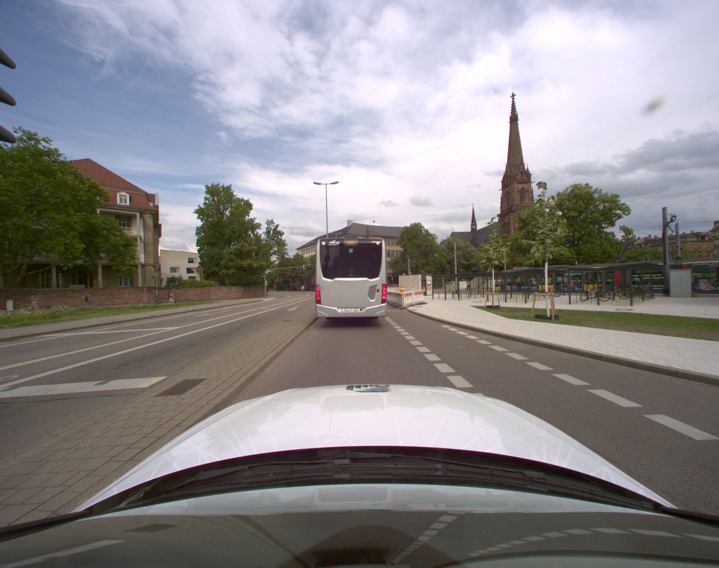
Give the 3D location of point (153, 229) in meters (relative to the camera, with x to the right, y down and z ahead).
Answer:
(-43.02, -10.64, 54.91)

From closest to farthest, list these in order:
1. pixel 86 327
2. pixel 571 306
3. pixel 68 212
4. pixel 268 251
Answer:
pixel 86 327 < pixel 571 306 < pixel 68 212 < pixel 268 251

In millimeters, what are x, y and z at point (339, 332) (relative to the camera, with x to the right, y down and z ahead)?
(-825, 1631, 8838)

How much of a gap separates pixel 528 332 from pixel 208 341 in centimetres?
939

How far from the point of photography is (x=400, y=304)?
18624mm

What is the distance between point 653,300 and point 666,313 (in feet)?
26.4

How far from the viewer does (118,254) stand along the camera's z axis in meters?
35.9

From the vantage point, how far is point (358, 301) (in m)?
9.27

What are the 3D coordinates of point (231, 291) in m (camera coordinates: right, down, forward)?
(-22.49, 1.58, 45.53)

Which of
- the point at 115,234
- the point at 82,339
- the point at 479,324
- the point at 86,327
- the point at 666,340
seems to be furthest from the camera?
the point at 115,234

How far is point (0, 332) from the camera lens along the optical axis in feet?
39.8

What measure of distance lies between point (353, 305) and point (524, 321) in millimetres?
6581

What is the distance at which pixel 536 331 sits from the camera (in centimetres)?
806

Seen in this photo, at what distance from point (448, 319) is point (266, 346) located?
24.2ft

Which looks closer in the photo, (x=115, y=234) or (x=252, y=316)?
(x=252, y=316)

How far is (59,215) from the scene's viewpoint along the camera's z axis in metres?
27.8

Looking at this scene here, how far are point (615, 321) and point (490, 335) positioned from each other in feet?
25.9

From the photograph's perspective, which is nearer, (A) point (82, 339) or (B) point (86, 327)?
(A) point (82, 339)

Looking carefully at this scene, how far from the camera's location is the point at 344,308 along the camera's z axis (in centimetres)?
911

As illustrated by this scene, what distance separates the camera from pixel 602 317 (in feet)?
42.8

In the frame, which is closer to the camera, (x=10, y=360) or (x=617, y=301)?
(x=10, y=360)

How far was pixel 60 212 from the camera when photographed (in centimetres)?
2835

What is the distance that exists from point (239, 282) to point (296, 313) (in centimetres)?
3624
